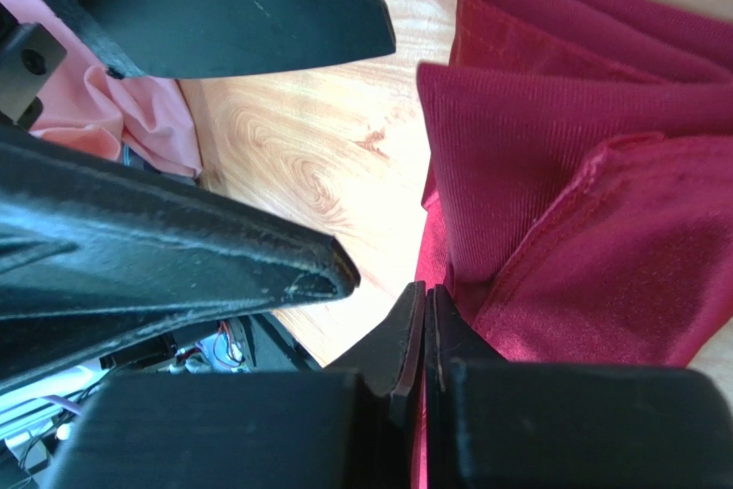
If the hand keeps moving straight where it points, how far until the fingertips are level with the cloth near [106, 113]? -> 234 mm
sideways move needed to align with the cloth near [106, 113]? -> 268 mm left
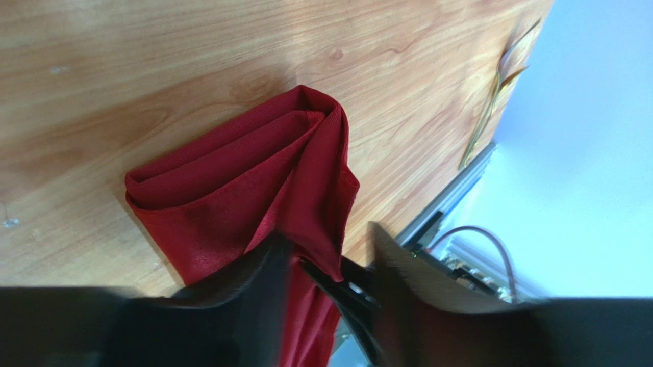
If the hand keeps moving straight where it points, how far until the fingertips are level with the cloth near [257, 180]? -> 5 mm
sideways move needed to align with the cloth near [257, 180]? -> 29 mm left
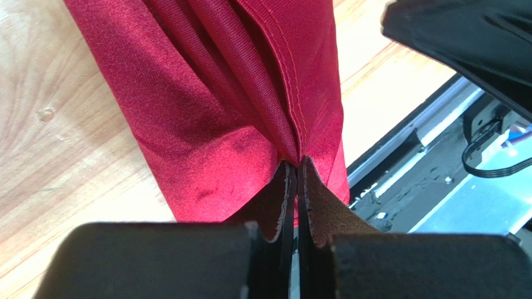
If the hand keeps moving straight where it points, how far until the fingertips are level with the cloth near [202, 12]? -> 20 mm
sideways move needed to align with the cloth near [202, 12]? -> 33 mm left
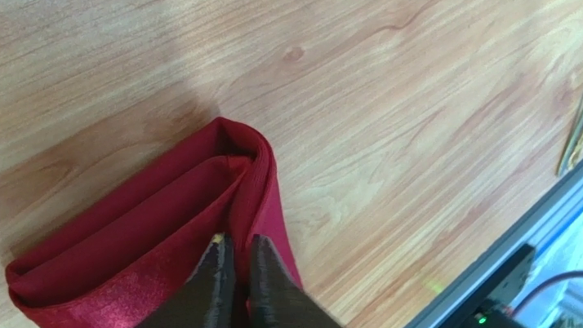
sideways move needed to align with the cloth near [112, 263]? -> 37 mm left
